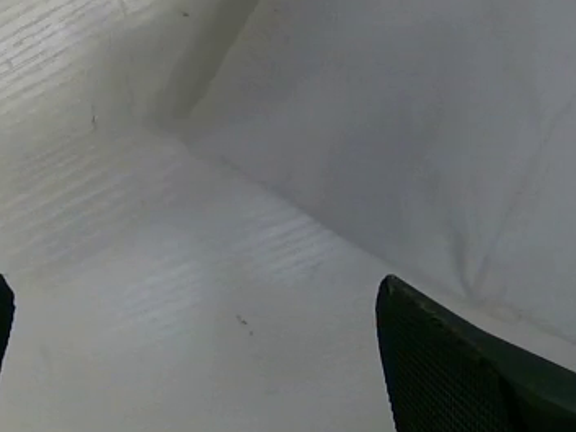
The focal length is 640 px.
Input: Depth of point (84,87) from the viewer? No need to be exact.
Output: 9 inches.
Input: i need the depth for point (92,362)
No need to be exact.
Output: 10 inches.
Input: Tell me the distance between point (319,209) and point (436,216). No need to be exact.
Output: 2 inches.
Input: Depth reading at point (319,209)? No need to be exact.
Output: 10 inches.
